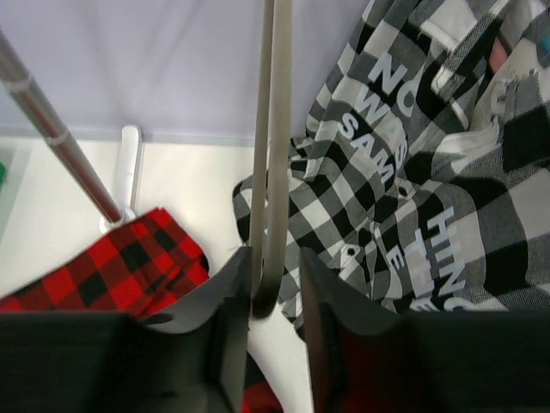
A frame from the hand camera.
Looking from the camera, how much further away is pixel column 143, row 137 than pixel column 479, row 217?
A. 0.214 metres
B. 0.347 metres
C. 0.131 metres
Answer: B
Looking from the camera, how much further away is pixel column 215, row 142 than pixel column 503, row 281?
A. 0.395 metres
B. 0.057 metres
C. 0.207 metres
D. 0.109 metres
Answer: A
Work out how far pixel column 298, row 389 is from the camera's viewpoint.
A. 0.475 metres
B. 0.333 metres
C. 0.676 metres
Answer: A
